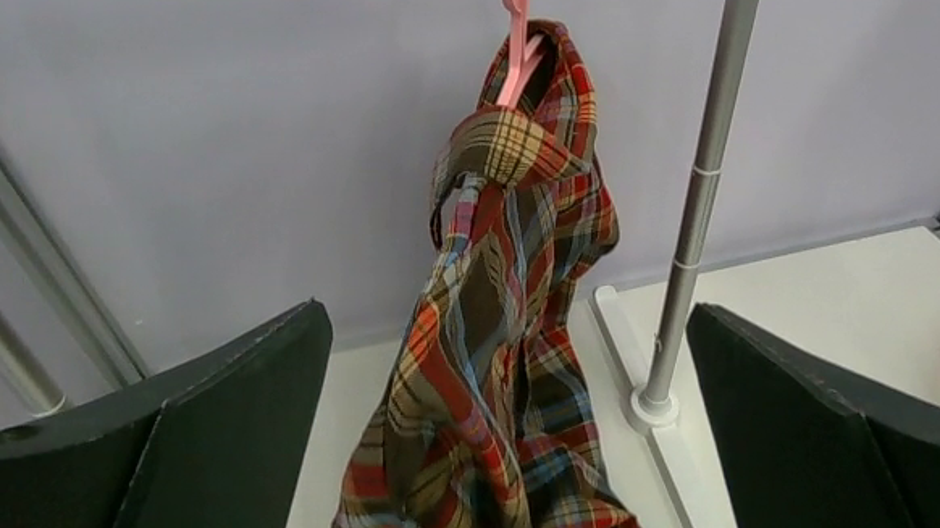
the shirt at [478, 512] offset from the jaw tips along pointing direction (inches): 1.3
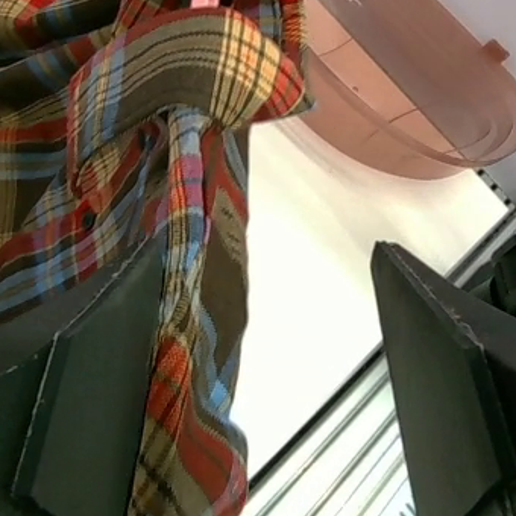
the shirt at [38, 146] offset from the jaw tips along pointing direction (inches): 9.0
